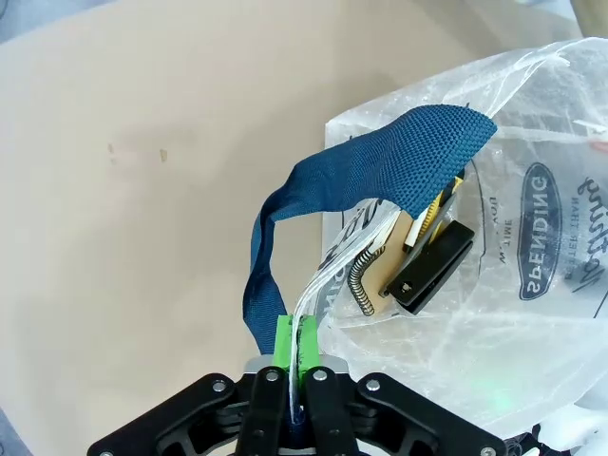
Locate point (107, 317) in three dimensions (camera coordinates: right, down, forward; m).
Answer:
(-0.210, 0.092, 0.337)

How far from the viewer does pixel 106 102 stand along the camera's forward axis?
0.300 m

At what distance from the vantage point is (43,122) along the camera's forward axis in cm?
28.2

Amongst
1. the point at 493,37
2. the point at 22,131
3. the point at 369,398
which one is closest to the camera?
the point at 369,398

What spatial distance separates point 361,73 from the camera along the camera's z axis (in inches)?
14.16

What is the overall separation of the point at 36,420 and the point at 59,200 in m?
0.317

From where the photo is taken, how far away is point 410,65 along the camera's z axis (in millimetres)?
372

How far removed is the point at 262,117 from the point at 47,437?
0.524 metres

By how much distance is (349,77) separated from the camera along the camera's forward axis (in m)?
0.358

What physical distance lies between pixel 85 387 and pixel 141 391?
74mm

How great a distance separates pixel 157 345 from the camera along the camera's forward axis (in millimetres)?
360

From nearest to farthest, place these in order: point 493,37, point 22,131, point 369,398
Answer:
1. point 369,398
2. point 22,131
3. point 493,37

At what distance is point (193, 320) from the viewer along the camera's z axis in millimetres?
366

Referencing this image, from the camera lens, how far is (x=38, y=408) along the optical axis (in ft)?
1.079

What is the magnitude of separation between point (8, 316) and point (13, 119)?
0.752 feet

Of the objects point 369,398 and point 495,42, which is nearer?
point 369,398

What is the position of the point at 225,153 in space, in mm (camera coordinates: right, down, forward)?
(-73, -85, 343)

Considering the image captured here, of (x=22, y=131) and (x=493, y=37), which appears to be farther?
(x=493, y=37)

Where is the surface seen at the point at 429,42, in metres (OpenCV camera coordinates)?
(0.171, -0.248, 0.373)

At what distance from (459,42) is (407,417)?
1.564 ft

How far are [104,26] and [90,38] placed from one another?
19mm

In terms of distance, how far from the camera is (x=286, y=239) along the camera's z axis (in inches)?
14.60
